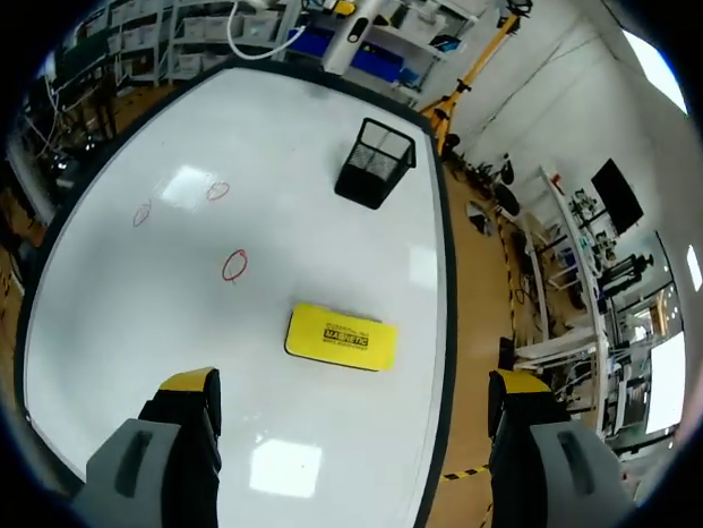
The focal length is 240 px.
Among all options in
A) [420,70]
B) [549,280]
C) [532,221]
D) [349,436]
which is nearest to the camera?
[349,436]

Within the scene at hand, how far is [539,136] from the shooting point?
68.18 inches

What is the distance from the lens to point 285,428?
183 millimetres

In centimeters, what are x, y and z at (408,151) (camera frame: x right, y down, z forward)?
(7.9, -15.9, 30.2)

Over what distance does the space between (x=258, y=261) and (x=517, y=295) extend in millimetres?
2163

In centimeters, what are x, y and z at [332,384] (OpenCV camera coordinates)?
(-2.0, 12.1, 21.9)

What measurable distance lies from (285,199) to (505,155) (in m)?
2.83

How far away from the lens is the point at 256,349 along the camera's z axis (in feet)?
0.68

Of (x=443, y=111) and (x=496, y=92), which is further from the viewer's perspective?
(x=496, y=92)

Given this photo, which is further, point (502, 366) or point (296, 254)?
point (502, 366)

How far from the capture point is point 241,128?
0.33 metres

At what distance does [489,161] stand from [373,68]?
1741 mm

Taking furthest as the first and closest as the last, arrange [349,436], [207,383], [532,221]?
[532,221] → [349,436] → [207,383]

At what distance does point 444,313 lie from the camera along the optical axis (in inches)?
12.19

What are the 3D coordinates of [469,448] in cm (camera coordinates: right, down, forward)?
(71.0, 110.7, 98.8)

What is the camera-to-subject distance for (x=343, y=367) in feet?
0.76

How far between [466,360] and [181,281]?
1.47 metres

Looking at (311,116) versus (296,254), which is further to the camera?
(311,116)

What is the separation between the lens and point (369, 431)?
0.21 m

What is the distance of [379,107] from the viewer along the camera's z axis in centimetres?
53.4

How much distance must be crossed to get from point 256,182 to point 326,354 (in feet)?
0.77

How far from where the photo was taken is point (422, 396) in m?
0.25

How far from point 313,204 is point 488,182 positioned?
2.64 metres
